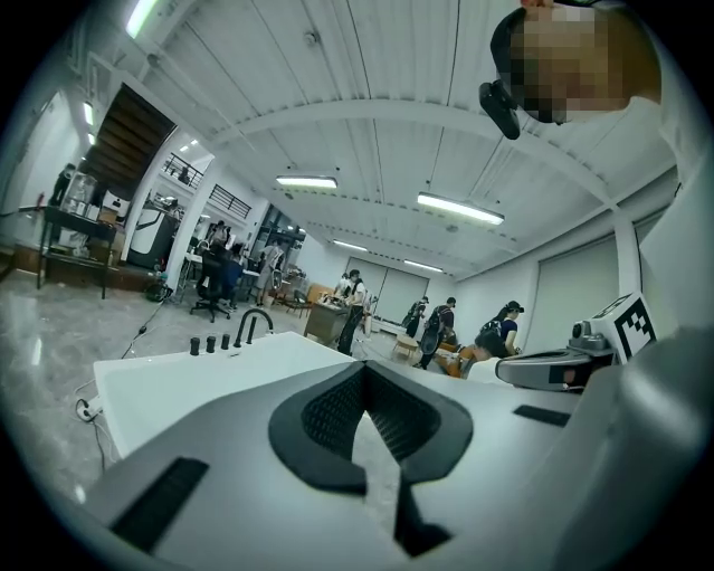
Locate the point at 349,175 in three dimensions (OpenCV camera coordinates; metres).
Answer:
(-0.132, -1.774, 2.438)

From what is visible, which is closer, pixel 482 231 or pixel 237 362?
pixel 237 362

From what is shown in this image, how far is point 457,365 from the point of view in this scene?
2971 mm

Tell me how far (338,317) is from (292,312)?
2249 mm

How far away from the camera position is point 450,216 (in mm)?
2541

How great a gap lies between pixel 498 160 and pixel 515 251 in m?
2.001

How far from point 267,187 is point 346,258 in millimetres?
2908

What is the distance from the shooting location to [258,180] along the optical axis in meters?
3.106

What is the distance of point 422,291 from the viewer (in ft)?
15.407

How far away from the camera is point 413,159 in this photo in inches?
67.37

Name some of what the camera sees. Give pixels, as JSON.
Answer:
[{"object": "tub", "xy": [191, 379]}]

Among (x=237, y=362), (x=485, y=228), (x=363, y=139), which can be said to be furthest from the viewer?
(x=485, y=228)

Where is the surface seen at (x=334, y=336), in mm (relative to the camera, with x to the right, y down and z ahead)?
(-412, 950, 3029)

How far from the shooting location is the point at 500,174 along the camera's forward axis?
4.444ft

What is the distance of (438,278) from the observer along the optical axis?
474.7 centimetres

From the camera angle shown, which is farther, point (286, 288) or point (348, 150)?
point (286, 288)

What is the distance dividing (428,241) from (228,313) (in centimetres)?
447.3

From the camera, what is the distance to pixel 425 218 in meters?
2.933
